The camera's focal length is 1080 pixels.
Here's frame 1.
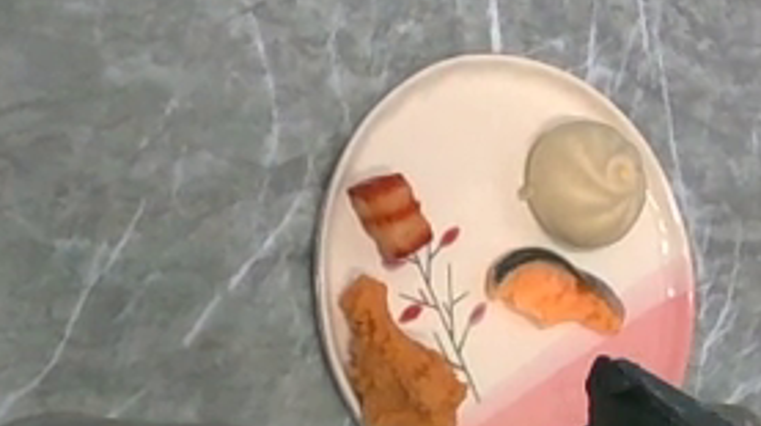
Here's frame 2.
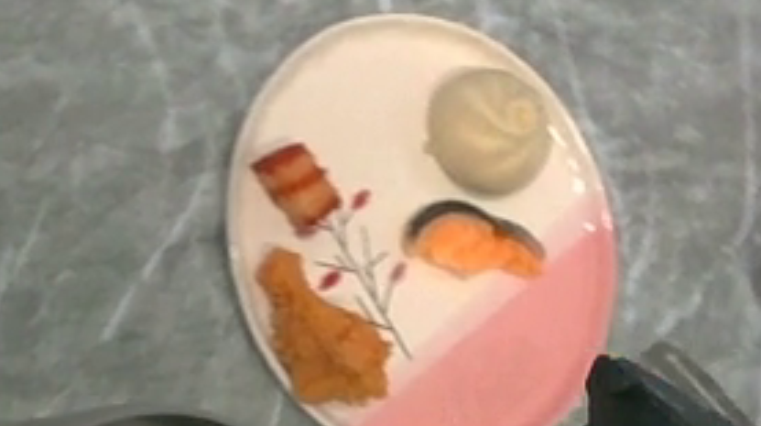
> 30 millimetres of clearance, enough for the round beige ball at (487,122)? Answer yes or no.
No
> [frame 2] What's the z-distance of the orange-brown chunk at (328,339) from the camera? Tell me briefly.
Depth: 418 millimetres.
